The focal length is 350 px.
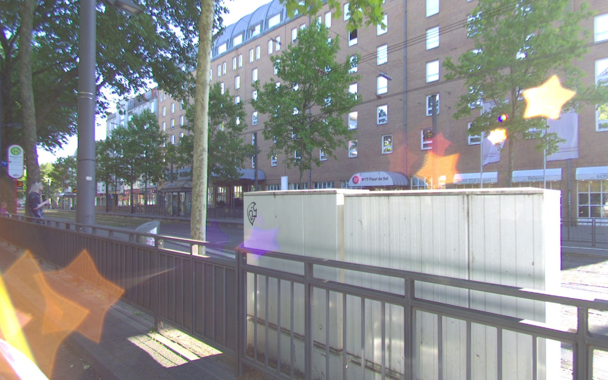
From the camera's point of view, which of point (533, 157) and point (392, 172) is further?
point (392, 172)

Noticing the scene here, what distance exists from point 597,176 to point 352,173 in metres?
18.8

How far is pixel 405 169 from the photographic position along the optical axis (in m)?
30.8

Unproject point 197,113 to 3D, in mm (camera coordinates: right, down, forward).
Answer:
(-1274, -895, 4214)

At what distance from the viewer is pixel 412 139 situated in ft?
100

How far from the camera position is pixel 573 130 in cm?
1933

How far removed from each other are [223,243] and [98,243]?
9.05 m

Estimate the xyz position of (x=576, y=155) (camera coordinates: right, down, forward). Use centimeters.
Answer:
(1488, -183, 1908)

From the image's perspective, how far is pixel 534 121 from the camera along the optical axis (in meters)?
11.1

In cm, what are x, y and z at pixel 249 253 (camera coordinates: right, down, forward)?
(-173, 196, 1112)

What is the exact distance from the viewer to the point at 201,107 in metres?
4.23

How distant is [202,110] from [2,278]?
17.8ft

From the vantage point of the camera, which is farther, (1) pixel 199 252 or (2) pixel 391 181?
(2) pixel 391 181

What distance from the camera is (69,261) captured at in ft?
19.4

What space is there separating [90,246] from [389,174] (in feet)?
85.3

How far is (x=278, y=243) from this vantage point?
13.7 m

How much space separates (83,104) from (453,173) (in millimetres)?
27065

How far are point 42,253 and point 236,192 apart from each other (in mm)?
41634

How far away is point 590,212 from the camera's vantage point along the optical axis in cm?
2230

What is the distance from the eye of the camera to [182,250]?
397 inches

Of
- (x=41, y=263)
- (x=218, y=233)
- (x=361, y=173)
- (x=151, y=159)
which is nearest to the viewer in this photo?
(x=41, y=263)

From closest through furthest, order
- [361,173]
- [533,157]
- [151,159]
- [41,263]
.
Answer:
[41,263], [533,157], [361,173], [151,159]
